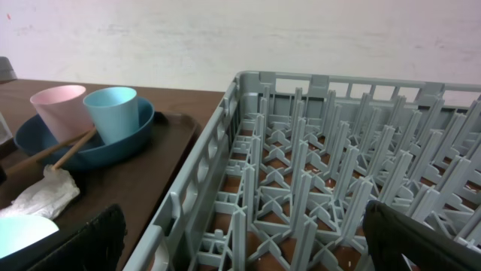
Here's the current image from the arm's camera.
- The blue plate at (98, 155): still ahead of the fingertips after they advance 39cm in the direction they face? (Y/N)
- N.
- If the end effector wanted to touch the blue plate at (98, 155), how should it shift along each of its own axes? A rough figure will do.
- Left: 20cm; down: 10cm; forward: 22cm.
